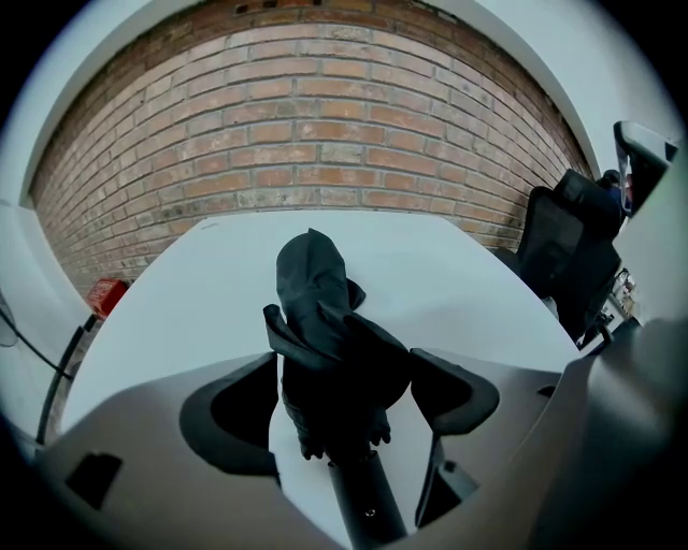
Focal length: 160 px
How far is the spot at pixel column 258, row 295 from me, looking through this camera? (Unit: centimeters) Close to 19.5 centimeters.
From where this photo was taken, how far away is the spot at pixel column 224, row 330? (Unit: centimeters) It's roughly 15.2 centimeters from the lens.
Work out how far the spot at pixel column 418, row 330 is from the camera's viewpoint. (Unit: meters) 0.172 meters, roughly.
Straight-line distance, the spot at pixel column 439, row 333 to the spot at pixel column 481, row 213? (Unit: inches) They're about 25.1 inches apart.
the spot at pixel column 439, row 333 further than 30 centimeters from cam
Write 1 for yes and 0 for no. 0
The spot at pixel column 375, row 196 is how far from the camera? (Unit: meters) Roughly 0.447 meters.
